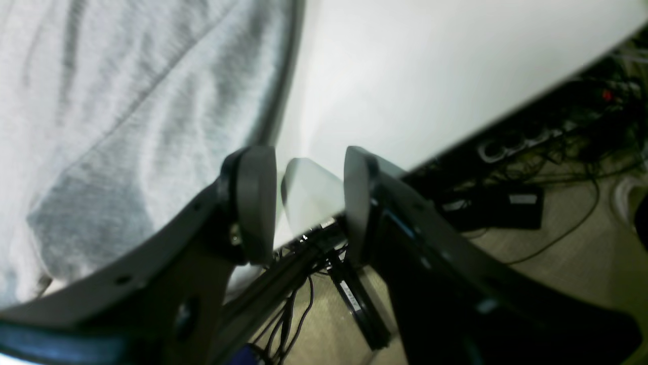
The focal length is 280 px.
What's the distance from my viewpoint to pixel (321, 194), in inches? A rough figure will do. ~5 inches
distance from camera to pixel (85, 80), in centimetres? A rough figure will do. ~19 centimetres
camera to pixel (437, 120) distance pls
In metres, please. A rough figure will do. ~0.12 metres
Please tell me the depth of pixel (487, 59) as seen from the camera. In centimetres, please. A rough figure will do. ~11 centimetres
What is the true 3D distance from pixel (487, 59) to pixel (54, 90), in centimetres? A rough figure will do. ~27 centimetres
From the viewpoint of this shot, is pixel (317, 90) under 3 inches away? no
